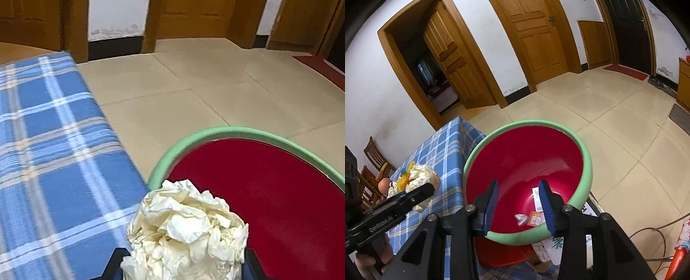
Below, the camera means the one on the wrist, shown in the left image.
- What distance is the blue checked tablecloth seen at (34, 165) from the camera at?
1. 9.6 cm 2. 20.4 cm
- 2
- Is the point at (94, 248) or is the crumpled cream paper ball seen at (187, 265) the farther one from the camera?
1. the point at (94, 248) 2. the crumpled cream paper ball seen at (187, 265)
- 1
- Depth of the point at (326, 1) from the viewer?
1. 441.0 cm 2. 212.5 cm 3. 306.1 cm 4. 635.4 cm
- 2
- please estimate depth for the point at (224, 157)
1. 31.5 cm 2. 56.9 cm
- 1
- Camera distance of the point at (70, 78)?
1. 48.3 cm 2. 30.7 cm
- 2
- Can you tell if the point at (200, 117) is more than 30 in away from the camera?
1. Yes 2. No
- 1
